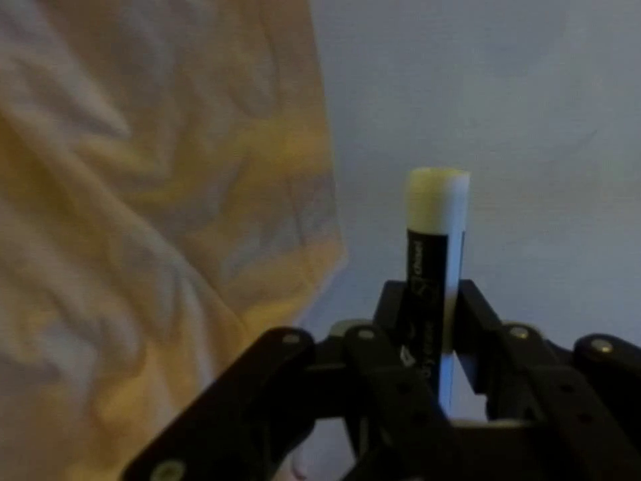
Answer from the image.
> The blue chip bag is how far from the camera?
No blue chip bag in view
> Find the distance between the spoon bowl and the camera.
Spoon bowl not visible
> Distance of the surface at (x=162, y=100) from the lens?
About 22.4 cm
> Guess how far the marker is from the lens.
About 14.6 cm
